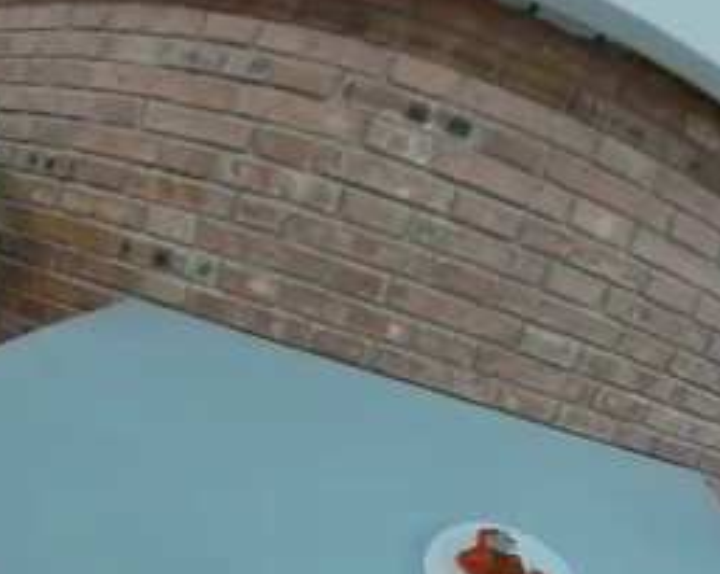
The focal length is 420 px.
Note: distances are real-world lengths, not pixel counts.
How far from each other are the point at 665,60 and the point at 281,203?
64.5cm

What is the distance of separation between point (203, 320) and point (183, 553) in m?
0.55

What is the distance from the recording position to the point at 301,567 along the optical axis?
317mm

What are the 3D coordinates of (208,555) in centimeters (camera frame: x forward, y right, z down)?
(31.7, -13.8, 20.2)

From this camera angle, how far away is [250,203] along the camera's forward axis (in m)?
0.78

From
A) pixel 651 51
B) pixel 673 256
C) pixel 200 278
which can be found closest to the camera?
pixel 651 51

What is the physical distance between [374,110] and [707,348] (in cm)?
72.3

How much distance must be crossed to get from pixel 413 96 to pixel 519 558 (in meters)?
0.67

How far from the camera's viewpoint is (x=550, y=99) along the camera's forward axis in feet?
2.11

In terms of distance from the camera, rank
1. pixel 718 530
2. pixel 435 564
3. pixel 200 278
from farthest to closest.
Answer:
pixel 200 278 → pixel 718 530 → pixel 435 564

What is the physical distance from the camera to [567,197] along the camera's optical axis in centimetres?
65.1

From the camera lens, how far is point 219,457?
0.45 m

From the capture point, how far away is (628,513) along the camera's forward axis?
440 mm

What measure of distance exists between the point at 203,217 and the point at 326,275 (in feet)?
0.81

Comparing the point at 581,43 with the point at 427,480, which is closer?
the point at 427,480

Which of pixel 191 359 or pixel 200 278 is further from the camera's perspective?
pixel 200 278

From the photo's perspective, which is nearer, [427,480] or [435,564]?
[435,564]

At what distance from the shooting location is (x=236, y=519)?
364mm

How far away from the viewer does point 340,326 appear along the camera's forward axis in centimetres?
76.5

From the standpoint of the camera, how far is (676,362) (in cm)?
61.9

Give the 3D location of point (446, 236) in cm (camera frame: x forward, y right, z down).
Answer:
(70.6, 13.6, -8.5)

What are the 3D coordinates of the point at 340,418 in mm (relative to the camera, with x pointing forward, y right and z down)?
(578, -33, 174)

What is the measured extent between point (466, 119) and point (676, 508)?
0.72m
